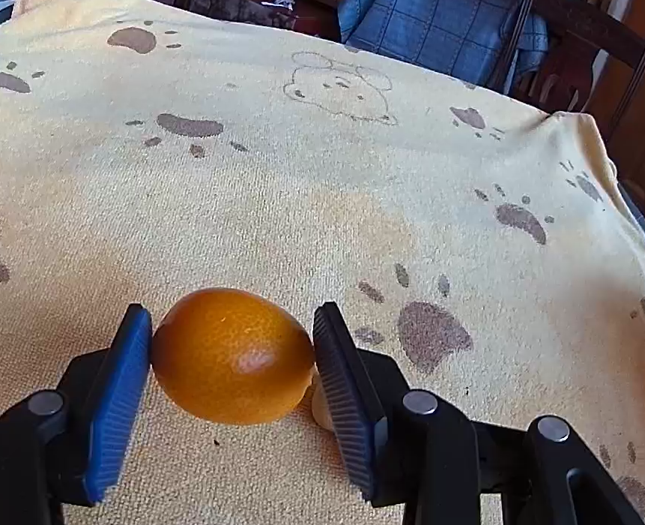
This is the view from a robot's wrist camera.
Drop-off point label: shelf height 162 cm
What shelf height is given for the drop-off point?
The shelf height given for the drop-off point is 162 cm.
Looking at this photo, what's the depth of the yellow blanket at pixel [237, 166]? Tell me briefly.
Somewhere near 9.6 in.
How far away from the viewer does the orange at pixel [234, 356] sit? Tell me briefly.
Estimated at 4.5 in.
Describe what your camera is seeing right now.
A small orange fruit sits between the two jaws of a gripper, above a pale yellow cloth printed with brown paw prints and a faint cartoon animal, with dark wooden furniture and blue fabric in the background.
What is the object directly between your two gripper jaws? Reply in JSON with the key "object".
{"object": "small orange citrus fruit"}
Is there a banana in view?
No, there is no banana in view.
